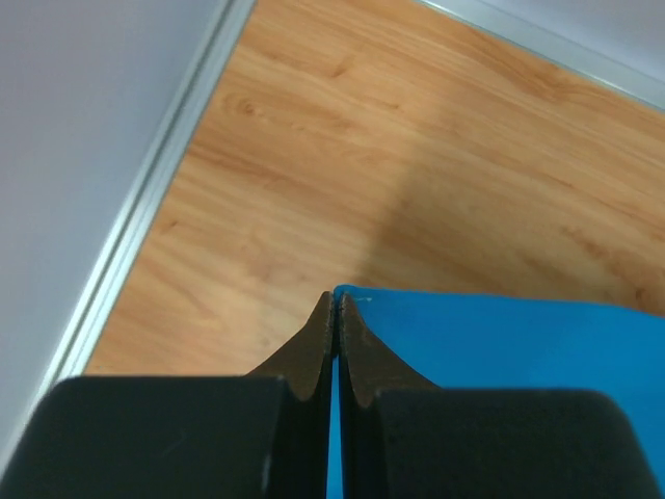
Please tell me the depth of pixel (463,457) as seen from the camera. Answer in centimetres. Looks like 2.9 centimetres.
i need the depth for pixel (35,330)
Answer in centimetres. 34.5 centimetres or so.
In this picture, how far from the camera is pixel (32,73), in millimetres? Around 246 millimetres.
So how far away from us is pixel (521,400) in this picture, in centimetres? It's 3.3 centimetres away.
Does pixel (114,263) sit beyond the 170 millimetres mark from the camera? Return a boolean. true
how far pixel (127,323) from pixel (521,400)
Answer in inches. Approximately 15.7 inches.
